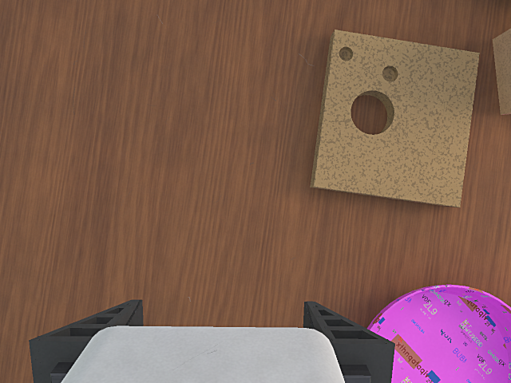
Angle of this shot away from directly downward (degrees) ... 3 deg
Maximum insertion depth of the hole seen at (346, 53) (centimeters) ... 0.5 cm
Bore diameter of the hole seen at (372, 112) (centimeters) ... 3.5 cm
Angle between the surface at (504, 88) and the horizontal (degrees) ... 90 deg
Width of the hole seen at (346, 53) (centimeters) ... 1.1 cm
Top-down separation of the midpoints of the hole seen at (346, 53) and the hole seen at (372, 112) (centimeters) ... 5.0 cm
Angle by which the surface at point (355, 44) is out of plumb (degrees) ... 90 deg
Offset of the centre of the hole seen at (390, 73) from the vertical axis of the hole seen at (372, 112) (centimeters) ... 3.4 cm
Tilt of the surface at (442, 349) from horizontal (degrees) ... 0 deg
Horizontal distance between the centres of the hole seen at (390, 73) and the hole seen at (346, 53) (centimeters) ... 3.8 cm
